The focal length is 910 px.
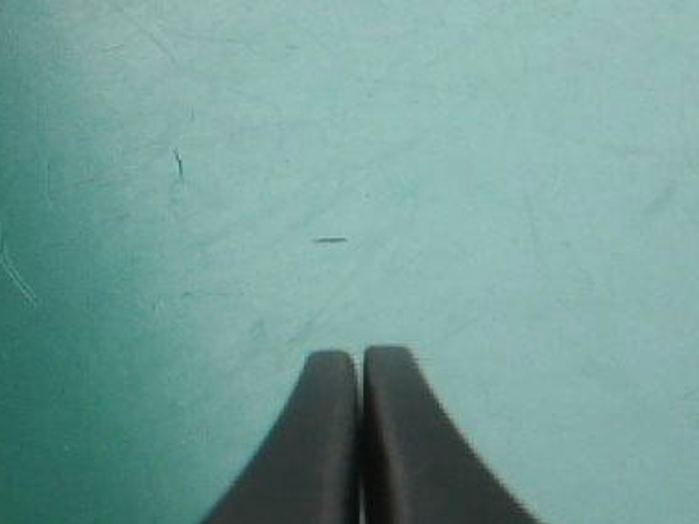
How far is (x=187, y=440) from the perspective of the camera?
0.771 feet

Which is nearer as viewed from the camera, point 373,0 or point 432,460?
point 432,460

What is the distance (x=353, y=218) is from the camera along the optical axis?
26.2 centimetres

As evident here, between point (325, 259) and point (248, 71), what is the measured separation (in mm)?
67

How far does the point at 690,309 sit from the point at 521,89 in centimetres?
8.2

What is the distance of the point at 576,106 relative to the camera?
11.07 inches

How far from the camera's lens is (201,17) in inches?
11.20

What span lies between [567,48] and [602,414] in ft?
0.384

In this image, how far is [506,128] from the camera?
27.6 cm

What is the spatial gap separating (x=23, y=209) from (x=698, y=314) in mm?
190

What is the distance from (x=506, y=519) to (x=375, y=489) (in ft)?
0.073

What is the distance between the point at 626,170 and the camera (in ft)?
0.897

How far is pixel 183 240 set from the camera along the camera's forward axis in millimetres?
256

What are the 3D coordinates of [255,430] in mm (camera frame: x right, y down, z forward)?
(-24, 43, 237)

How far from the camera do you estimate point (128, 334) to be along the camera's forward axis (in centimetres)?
24.4

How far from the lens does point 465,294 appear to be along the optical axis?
0.837 ft

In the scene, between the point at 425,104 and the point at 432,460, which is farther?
the point at 425,104

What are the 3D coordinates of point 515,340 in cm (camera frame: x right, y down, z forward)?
(4.5, 2.1, 25.1)

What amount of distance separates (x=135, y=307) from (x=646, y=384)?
13.8 cm

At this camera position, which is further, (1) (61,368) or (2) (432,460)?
(1) (61,368)

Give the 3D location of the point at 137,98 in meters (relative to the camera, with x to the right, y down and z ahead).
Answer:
(-0.064, -0.049, 0.272)
